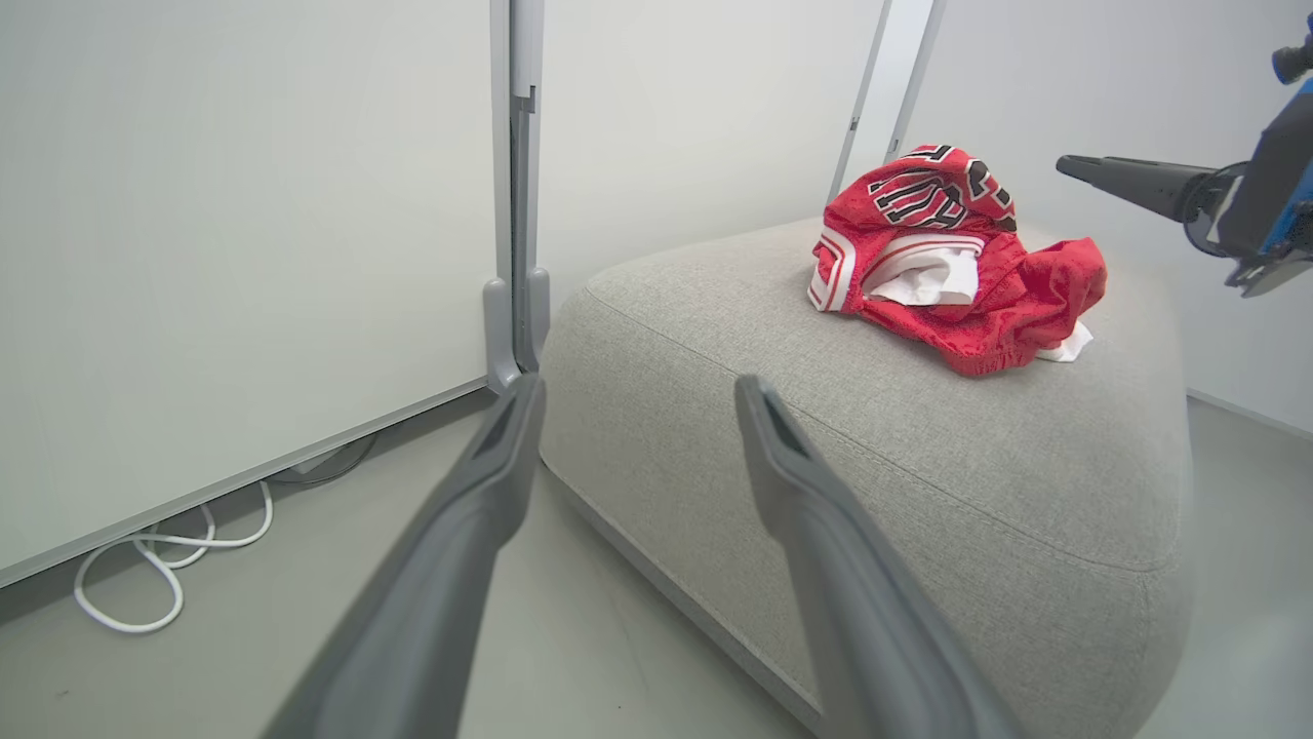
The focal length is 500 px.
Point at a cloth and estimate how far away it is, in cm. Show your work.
Pixel: (931, 198)
Edges: (831, 203), (1079, 314)
Span in pixels = √((1079 − 831)² + (314 − 203)²) = 272 px
Real span ≈ 20.4 cm
Distance from the camera = focal length × real span / span in pixels = 500 × 20.4 / 272 = 37.5 cm
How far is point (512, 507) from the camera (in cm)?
8.5
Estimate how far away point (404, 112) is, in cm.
55.4
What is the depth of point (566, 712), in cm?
47.3
